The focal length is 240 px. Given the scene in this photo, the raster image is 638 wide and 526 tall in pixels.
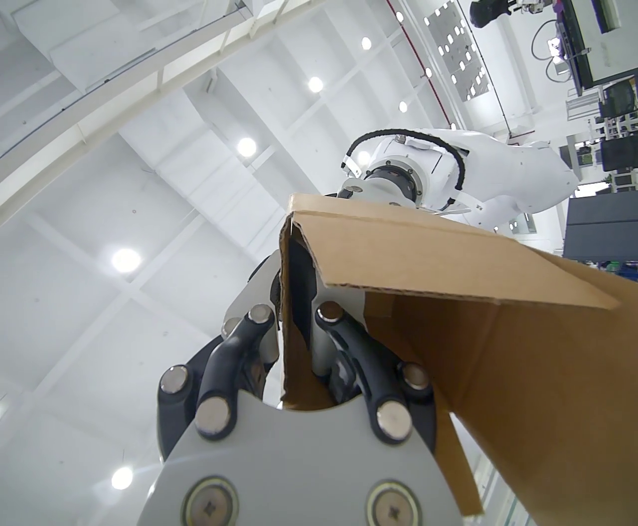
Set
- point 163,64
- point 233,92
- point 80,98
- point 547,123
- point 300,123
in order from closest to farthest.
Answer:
point 80,98
point 163,64
point 233,92
point 300,123
point 547,123

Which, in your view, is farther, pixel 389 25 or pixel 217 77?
pixel 389 25

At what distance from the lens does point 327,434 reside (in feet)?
0.205

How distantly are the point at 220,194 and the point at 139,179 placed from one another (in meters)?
0.903

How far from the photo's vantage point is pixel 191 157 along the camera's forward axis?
2683mm

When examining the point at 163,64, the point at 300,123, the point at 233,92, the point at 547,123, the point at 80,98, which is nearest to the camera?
the point at 80,98

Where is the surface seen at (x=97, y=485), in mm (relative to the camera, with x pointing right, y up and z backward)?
(-2592, -2838, -2661)

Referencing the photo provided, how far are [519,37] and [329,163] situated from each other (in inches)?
187.80

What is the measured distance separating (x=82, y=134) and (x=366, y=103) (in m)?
4.360

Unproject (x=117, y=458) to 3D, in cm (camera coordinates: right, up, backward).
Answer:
(-233.6, -247.9, -275.2)

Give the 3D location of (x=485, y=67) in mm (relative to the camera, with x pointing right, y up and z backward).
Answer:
(3931, 4174, -4816)

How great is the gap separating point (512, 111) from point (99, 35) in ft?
24.241

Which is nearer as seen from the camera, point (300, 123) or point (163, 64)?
point (163, 64)

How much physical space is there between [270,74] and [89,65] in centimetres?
223.7

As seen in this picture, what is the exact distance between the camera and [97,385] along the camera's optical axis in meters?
2.604

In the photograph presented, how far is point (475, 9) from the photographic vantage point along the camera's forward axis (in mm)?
1429

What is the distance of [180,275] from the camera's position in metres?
2.880

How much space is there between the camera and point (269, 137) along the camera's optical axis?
329.1 cm

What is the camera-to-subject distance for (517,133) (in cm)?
504.5

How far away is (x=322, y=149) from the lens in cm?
382.5

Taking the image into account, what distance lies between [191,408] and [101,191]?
3370 millimetres

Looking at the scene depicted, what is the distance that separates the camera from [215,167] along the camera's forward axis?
2787 mm

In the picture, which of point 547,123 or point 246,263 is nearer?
point 246,263
